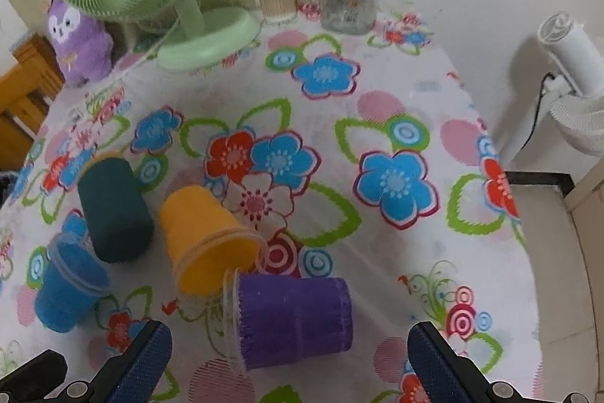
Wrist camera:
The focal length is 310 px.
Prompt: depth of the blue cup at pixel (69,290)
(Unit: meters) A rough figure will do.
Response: 0.22 m

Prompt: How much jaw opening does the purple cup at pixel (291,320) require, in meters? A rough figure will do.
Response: 0.08 m

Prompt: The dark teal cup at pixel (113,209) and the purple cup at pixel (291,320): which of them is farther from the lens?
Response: the dark teal cup

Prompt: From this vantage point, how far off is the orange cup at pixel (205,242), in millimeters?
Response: 197 mm

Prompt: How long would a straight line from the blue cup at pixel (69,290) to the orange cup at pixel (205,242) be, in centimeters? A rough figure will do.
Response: 15 cm

